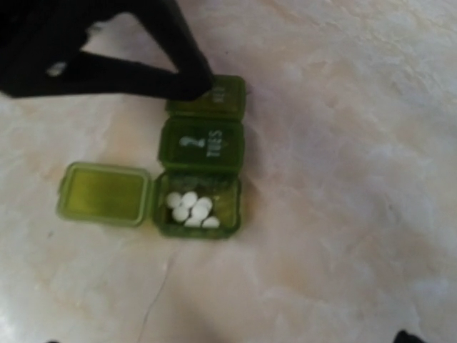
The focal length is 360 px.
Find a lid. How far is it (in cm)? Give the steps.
Pixel: (194, 144)
Endpoints: (161, 142), (243, 148)
Size in the image = √((243 − 161)² + (148 − 142)²) = 82 px
Real size ≈ 4.0 cm
Depth = focal length × real size ÷ size in the image = 360 × 4.0 ÷ 82 = 17.6 cm
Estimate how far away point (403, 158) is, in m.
0.21
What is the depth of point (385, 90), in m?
0.23
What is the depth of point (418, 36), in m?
0.26
